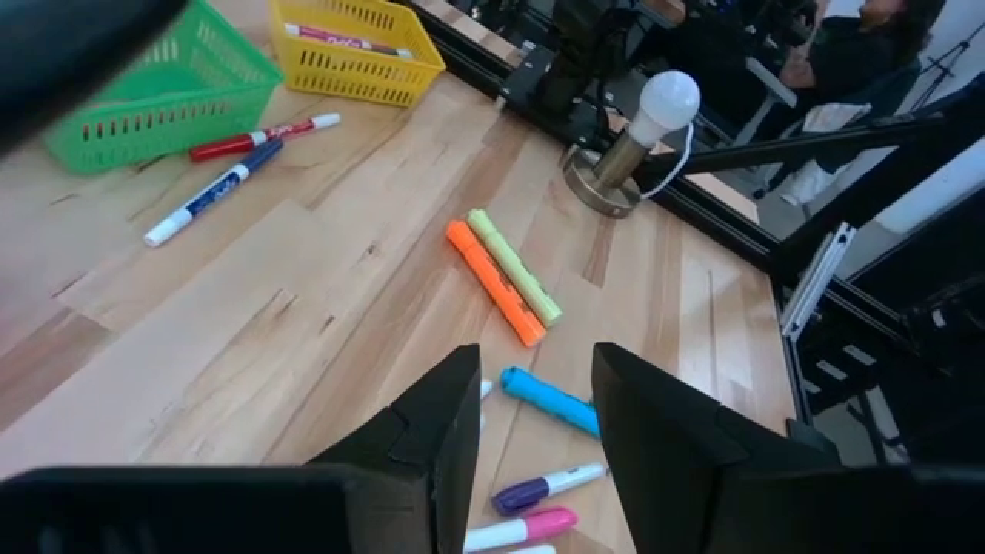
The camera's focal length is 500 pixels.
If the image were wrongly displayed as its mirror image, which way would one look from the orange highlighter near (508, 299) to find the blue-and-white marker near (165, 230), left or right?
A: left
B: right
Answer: B
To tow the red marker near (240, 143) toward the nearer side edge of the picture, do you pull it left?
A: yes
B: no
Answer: A
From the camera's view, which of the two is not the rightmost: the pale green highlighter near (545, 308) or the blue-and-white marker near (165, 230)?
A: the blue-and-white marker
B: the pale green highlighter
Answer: A
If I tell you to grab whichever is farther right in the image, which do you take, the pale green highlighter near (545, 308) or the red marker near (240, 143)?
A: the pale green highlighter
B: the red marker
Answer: A
